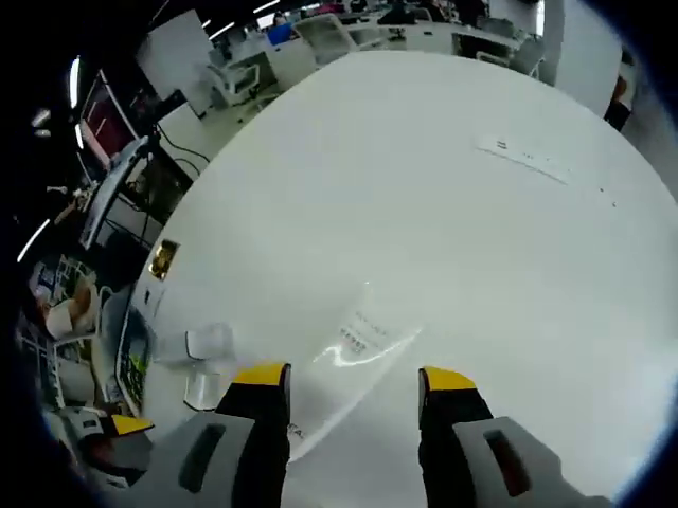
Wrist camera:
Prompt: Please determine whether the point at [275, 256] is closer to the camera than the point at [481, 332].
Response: no

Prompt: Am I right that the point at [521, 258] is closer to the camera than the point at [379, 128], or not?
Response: yes

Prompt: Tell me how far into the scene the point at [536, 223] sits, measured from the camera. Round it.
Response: 18 cm from the camera.

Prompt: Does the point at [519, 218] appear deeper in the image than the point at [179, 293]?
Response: no

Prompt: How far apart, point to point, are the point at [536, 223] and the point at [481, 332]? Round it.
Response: Just about 14 cm.

